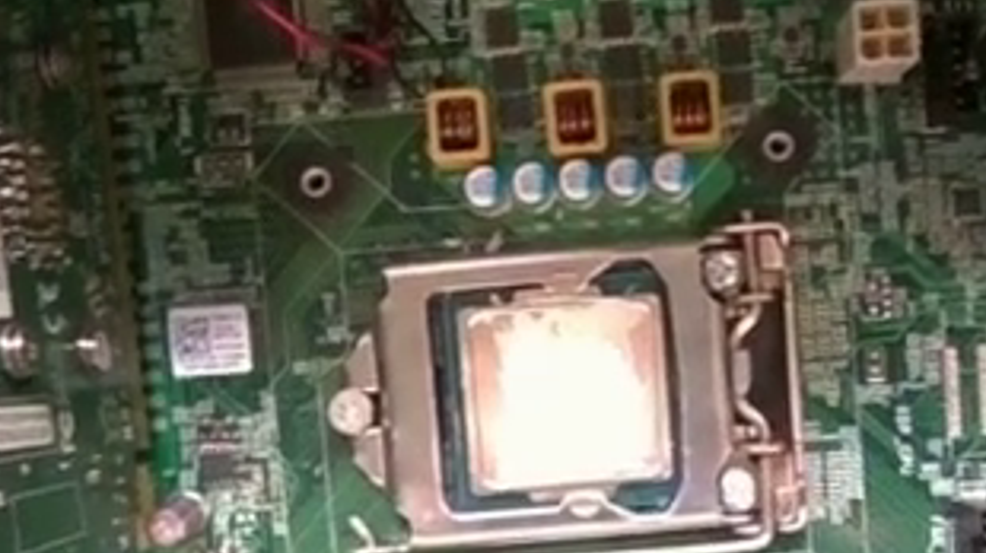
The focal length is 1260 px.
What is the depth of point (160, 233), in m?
0.204
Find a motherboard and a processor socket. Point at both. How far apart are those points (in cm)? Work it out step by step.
Motherboard: at (373, 214), depth ≈ 20.4 cm
Processor socket: at (548, 395), depth ≈ 20.2 cm
Difference in the image plane ≈ 4.1 cm
Depth difference = 20.4 - 20.2 = 0.2 cm
Straight-line distance = √(difference in the image plane² + depth difference²) = √(4.1² + 0.2²) = 4.1 cm
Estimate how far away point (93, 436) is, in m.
0.181
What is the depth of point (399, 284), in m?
0.201
